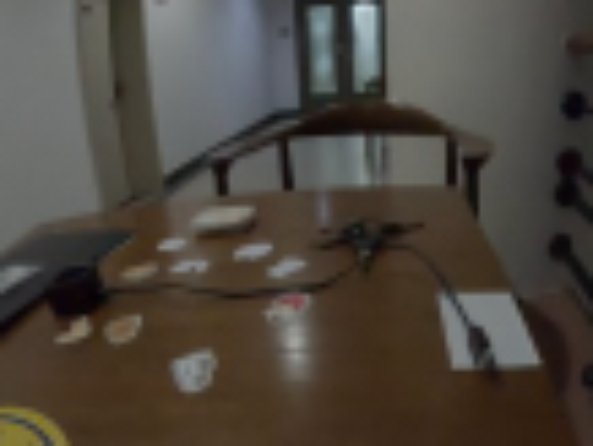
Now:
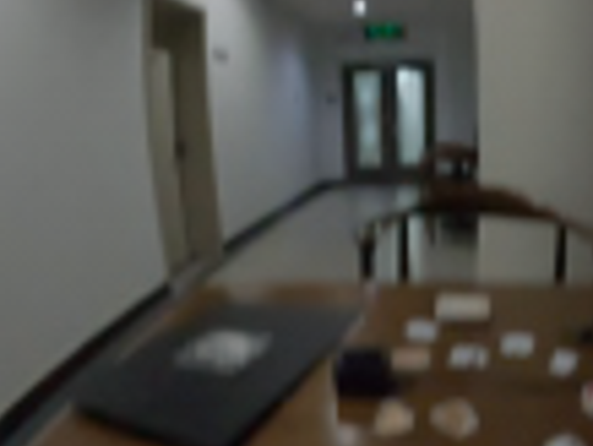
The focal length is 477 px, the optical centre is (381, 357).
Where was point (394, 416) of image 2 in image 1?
[79, 329]
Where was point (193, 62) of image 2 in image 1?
[130, 8]
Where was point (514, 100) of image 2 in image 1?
[415, 17]
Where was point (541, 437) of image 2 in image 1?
[185, 347]
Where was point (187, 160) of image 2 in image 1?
[126, 101]
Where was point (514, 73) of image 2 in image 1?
out of view
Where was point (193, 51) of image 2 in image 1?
out of view
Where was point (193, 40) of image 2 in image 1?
out of view
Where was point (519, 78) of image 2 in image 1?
out of view
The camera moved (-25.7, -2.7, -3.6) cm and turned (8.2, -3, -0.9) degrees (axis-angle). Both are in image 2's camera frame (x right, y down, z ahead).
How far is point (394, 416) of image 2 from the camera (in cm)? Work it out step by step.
Same point in image 1: (79, 329)
Lens distortion: too large to triangulate
Depth ≈ 40.5 cm
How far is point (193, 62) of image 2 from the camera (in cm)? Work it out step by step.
Same point in image 1: (130, 8)
Lens distortion: too large to triangulate
Depth ≈ 277.8 cm
